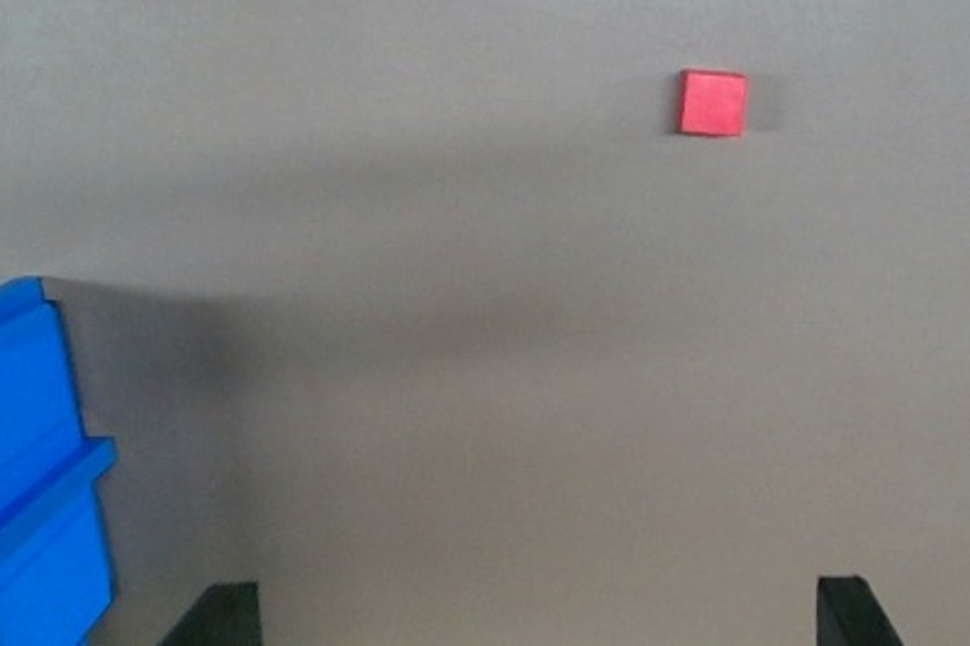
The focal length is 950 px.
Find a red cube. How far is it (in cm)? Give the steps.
Location: (710, 103)
Endpoints: (678, 101), (746, 107)
Span in pixels = sqrt((746 - 678)^2 + (107 - 101)^2) = 68 px
Real span ≈ 4.0 cm
Depth = focal length * real span / span in pixels = 950 * 4.0 / 68 = 55.9 cm
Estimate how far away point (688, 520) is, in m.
0.650
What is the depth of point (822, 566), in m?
0.658
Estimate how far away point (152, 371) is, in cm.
62.9
